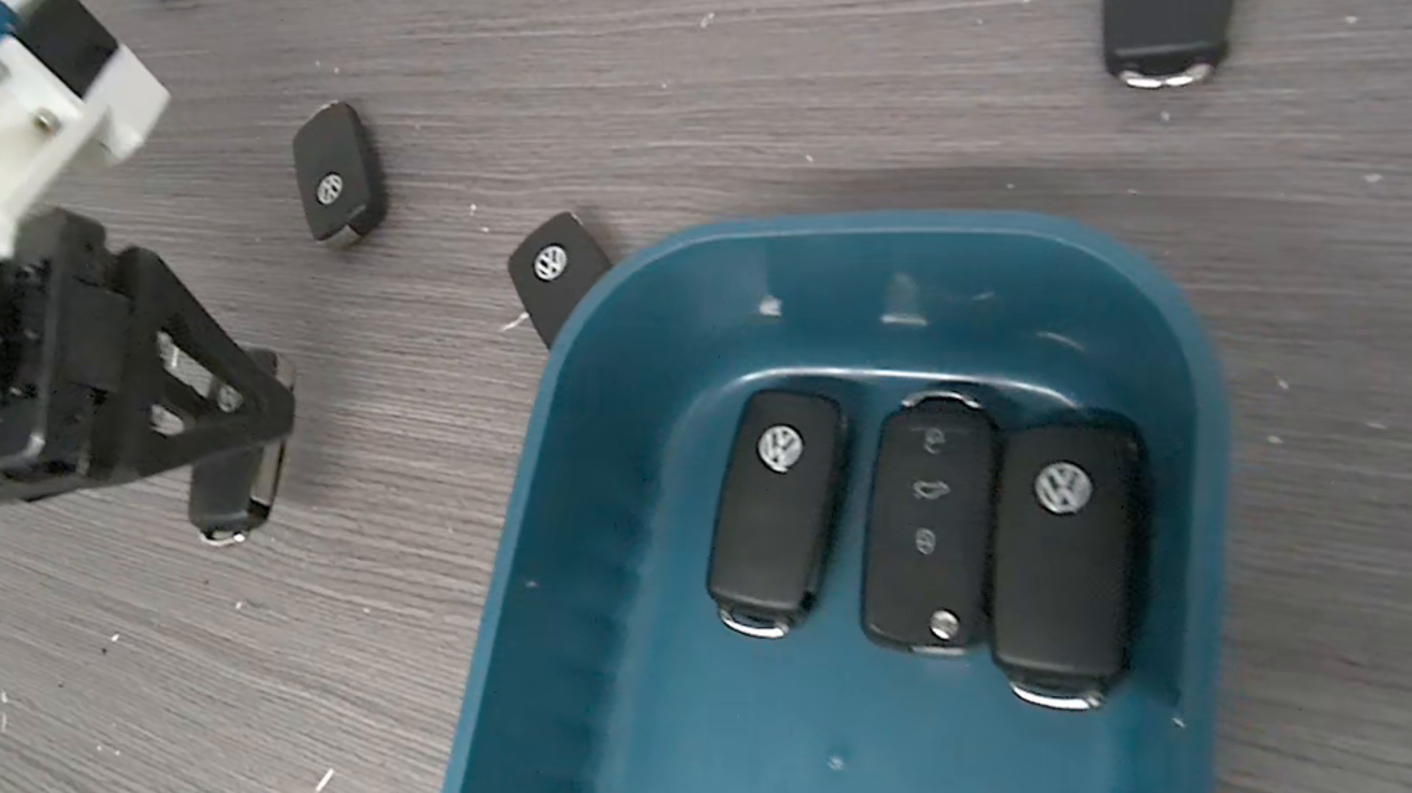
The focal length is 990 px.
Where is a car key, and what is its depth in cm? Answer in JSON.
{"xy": [924, 536], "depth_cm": 26.5}
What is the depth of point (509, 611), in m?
0.270
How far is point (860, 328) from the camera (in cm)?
29.6
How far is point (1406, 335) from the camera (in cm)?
25.1
